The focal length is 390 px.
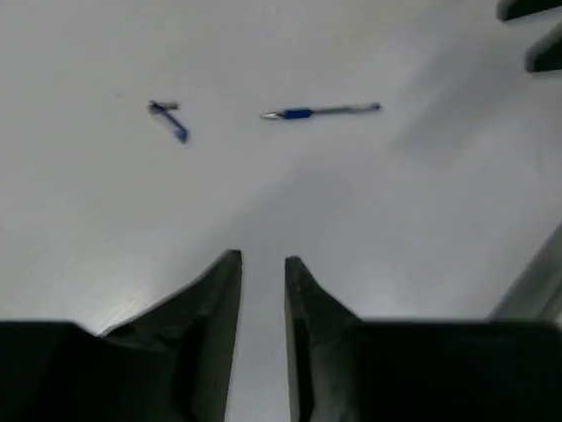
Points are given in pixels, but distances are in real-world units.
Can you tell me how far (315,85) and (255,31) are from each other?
0.263ft

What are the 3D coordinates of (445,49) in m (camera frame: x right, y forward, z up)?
(0.184, 0.441, 0.181)

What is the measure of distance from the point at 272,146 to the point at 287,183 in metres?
0.039

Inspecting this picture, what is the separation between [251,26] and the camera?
389 mm

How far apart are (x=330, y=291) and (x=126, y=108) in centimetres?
25.1

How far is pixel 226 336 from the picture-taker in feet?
0.351

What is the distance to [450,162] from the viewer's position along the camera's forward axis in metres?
0.420

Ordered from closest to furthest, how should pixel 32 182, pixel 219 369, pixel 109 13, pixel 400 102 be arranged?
pixel 219 369, pixel 32 182, pixel 109 13, pixel 400 102

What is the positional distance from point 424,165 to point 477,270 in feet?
0.405

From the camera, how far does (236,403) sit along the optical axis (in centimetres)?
33.3

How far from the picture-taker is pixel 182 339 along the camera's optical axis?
6.6cm

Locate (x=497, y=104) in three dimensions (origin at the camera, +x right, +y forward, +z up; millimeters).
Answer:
(246, 446, 121)

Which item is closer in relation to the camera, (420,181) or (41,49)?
(41,49)

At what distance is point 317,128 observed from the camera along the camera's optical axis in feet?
1.278

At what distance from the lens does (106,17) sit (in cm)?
35.7

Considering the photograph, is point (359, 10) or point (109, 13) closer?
point (109, 13)

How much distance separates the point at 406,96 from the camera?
0.419 meters

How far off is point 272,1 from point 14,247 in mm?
331

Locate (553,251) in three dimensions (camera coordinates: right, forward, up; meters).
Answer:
(0.302, 0.433, -0.046)

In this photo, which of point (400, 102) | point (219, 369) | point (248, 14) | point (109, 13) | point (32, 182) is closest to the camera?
point (219, 369)

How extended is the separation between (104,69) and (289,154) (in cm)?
18.5

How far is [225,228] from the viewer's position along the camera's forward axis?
354 mm

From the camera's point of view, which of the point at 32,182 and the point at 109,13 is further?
the point at 109,13
